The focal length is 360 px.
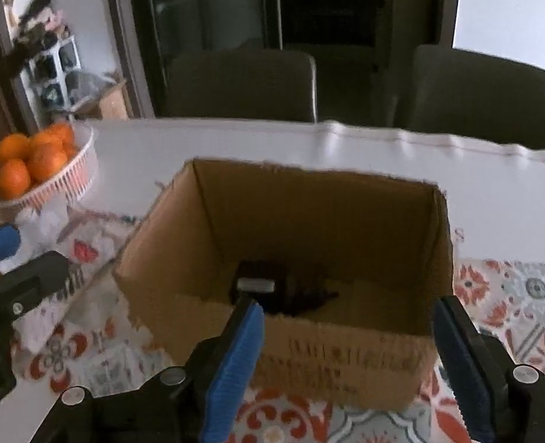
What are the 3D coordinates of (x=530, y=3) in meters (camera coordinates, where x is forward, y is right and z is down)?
(0.898, 0.904, -0.823)

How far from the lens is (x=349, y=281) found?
0.379 meters

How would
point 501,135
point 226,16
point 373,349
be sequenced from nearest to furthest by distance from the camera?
point 373,349 < point 501,135 < point 226,16

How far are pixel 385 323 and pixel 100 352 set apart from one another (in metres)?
0.318

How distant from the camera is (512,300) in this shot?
336 millimetres

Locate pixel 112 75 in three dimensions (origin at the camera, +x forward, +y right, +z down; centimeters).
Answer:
(168.9, -88.8, -74.6)

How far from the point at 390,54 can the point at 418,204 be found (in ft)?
4.732

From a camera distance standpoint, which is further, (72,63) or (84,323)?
(72,63)

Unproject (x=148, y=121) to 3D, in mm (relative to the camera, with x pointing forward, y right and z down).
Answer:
(768, -288, -220)

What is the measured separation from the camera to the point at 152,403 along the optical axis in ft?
0.234

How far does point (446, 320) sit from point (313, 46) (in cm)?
286.9

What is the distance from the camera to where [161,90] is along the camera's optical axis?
181.0 centimetres

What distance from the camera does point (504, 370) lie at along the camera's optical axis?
0.223 ft

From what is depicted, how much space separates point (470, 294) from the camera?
1.161 ft

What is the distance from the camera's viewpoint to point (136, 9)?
1499 mm

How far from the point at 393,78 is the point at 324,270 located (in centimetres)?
144.2

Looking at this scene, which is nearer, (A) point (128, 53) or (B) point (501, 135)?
(B) point (501, 135)

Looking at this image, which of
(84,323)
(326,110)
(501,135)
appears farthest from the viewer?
(326,110)

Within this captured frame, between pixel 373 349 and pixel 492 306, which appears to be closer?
pixel 373 349

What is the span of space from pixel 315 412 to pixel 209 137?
0.525 m

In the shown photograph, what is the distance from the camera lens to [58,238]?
16.14 inches

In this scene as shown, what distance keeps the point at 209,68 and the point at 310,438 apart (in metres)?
0.710

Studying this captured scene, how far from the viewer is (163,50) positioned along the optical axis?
65.23 inches
